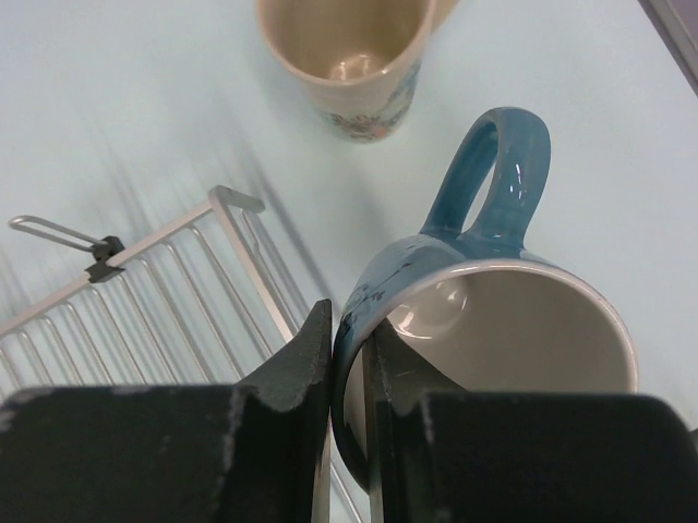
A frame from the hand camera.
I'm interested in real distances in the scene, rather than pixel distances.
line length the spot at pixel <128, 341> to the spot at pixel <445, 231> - 32.0 cm
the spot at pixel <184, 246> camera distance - 36.3 cm
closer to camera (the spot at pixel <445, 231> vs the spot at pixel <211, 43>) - the spot at pixel <445, 231>
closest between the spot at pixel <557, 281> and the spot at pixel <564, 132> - the spot at pixel <557, 281>
